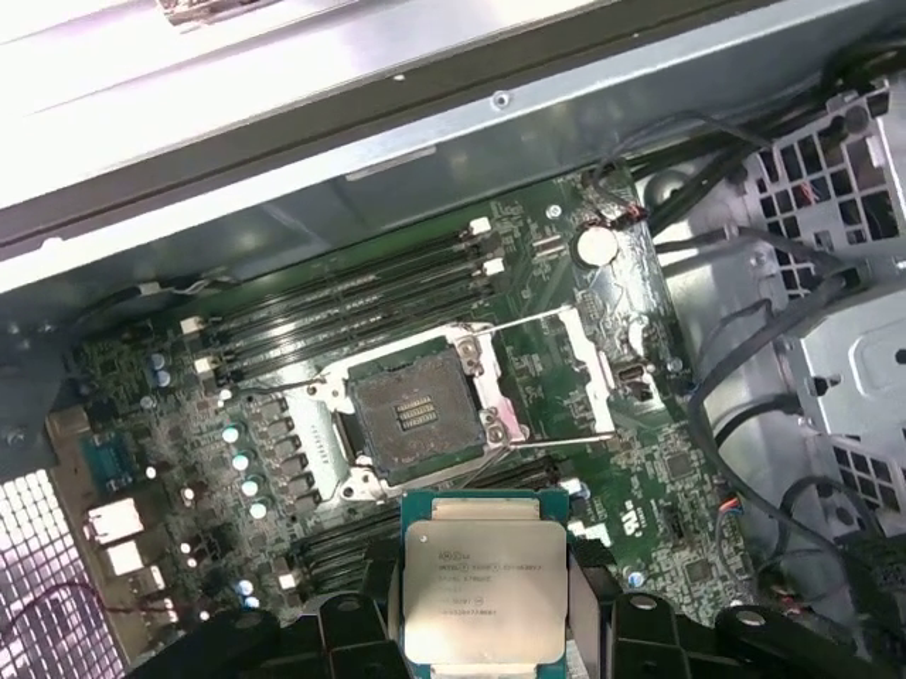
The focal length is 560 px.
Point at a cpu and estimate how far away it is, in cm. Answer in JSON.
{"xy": [486, 582], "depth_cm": 14.2}
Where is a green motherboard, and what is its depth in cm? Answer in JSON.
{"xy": [664, 488], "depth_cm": 29.7}
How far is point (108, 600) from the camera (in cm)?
26.0
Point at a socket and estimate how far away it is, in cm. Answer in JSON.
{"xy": [411, 410], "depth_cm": 28.9}
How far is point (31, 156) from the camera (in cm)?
29.9
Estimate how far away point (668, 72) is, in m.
0.150
